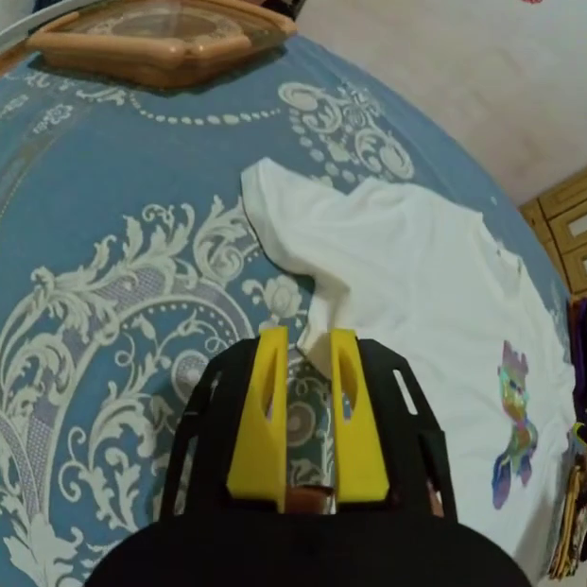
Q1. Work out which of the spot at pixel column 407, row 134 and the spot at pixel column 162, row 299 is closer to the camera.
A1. The spot at pixel column 162, row 299

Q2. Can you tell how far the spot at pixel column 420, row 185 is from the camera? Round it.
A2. 48 cm

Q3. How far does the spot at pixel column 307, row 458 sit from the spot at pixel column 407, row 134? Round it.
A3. 69 cm

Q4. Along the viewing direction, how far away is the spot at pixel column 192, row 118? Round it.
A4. 33 cm

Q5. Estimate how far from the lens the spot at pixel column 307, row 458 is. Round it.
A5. 22 cm

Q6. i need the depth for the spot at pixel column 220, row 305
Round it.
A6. 24 cm

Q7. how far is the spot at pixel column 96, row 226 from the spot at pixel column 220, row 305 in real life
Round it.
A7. 16 cm

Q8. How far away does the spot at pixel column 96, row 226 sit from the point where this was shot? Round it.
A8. 22 cm

